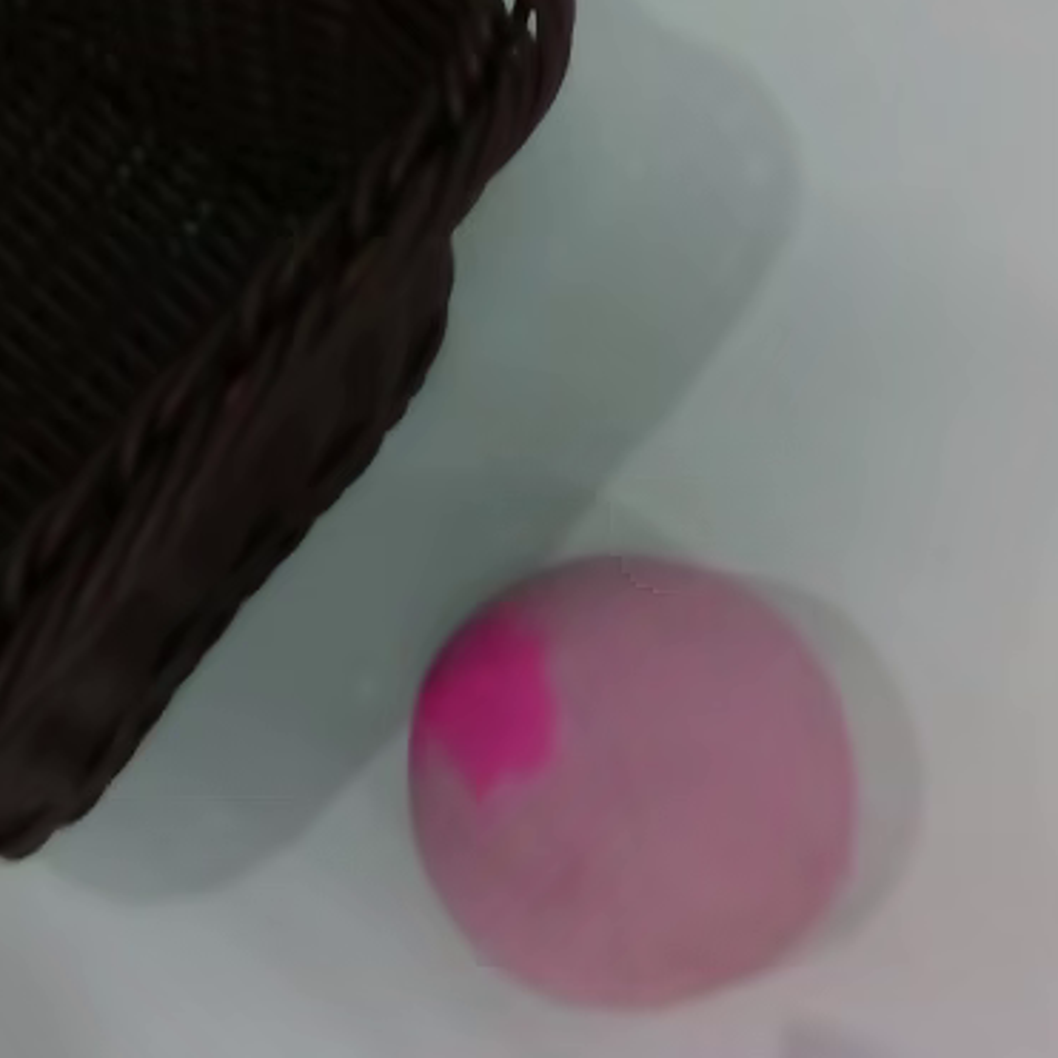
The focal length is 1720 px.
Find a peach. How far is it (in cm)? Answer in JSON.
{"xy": [637, 771], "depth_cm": 36.7}
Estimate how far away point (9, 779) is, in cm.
35.1
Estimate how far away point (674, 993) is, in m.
0.36
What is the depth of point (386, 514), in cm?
41.2
